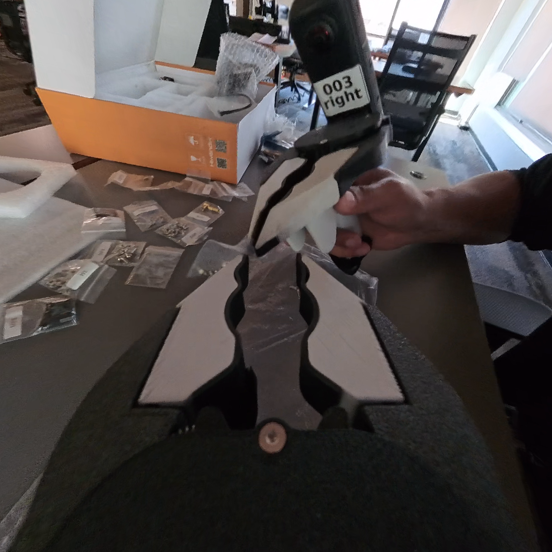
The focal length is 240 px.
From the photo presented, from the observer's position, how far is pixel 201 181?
0.391m

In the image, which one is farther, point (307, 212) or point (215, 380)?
point (307, 212)

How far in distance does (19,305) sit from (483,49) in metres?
6.609

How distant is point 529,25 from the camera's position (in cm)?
331.6

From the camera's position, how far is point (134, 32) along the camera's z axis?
45.9 centimetres

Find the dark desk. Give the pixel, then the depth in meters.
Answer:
[417,303], 0.274 meters

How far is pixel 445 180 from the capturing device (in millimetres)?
514

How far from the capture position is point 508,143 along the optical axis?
2.770 meters

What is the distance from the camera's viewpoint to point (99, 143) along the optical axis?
0.384 m

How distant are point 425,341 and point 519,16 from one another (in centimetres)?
617.0

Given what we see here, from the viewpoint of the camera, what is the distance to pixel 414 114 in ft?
6.036

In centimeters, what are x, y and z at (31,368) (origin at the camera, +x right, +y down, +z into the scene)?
(-18.1, 6.9, 18.1)

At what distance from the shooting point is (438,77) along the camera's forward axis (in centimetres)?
164.5

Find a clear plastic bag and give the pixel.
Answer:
(270,306)

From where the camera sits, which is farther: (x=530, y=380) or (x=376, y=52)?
(x=376, y=52)

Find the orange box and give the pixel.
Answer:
(142, 132)

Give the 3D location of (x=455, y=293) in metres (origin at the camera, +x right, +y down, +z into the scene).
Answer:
(0.216, 0.021, 0.292)

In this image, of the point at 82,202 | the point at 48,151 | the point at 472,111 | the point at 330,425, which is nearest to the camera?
the point at 330,425

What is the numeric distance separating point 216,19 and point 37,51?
188.3 cm

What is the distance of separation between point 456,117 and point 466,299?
6.028 m
